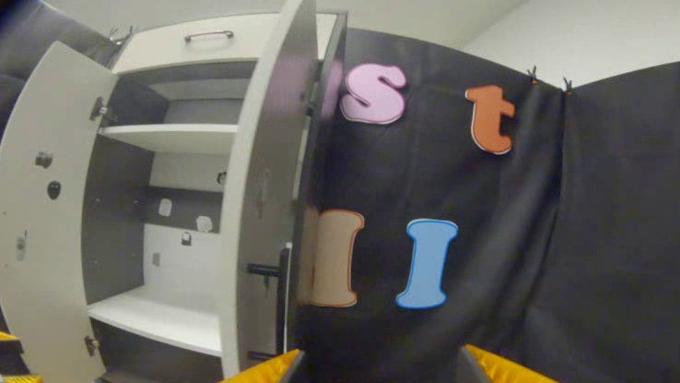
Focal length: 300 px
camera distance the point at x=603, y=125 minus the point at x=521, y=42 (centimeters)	-61.6
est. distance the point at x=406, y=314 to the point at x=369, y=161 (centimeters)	55.9
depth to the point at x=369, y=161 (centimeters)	85.4
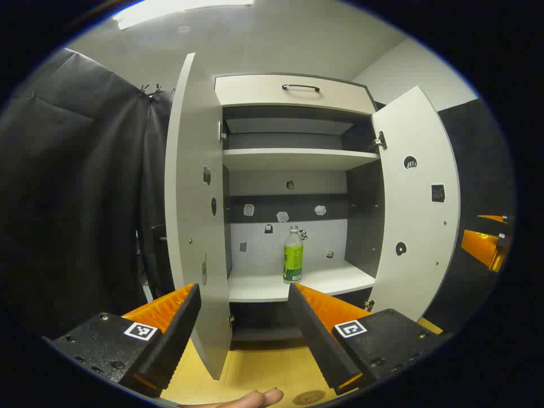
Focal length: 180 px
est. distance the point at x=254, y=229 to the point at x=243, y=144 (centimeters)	38.3
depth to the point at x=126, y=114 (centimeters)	49.5
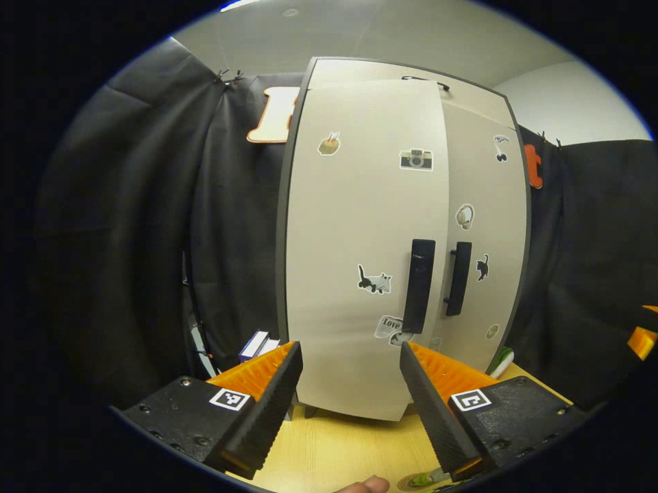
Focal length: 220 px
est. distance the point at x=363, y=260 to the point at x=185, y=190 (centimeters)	62.4
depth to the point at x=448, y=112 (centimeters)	28.9
